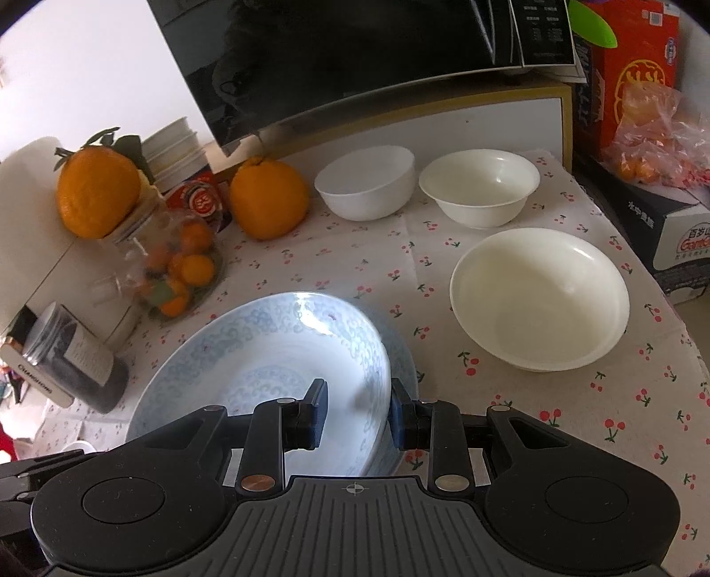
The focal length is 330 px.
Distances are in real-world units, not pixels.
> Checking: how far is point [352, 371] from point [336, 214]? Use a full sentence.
The actual distance between point [352, 371] and point [336, 214] is close to 264 millimetres.
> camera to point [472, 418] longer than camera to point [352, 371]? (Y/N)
N.
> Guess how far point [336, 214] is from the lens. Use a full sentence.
Measured from the camera, point [336, 214] is 380 millimetres away.
